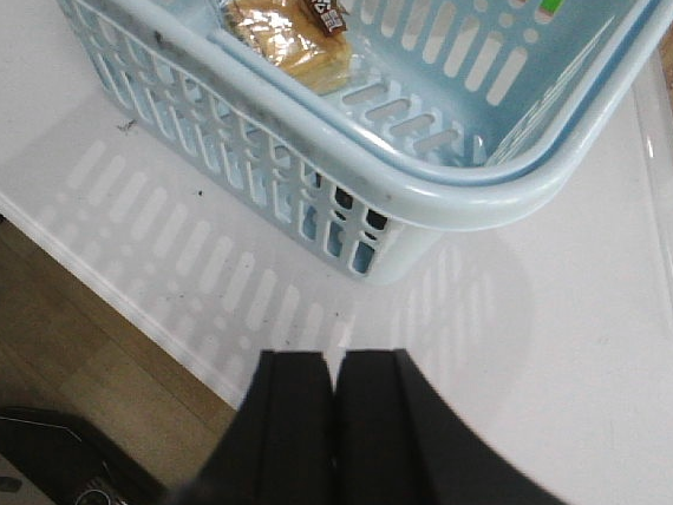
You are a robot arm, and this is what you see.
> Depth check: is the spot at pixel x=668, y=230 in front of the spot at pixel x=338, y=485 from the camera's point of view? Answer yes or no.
no
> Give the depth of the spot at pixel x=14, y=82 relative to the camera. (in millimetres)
417 millimeters
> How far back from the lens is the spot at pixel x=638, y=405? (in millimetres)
382 millimeters
